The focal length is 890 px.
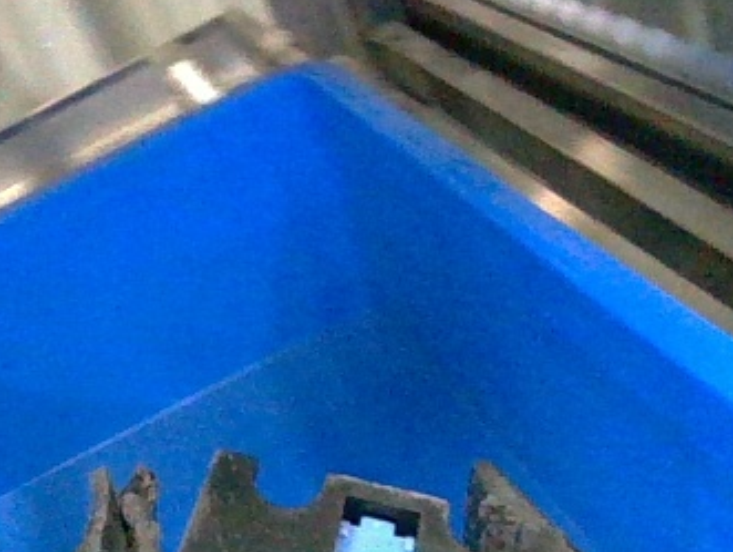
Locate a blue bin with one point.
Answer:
(85,402)

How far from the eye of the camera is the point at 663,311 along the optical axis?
0.246m

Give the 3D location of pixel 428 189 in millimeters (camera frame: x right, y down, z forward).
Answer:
(24, -35, 364)

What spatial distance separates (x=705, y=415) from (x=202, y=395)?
36.4cm

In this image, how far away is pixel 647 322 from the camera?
0.808 feet

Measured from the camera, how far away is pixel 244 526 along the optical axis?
0.079m

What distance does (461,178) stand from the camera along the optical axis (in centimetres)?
33.4

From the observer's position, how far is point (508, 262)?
0.311 meters

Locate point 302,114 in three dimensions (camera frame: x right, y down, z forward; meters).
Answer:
(-0.036, -0.090, 0.492)

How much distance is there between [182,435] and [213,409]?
0.082 ft

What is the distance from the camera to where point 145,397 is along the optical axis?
0.533m

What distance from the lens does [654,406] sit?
0.837 feet

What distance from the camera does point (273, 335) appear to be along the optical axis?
545 mm
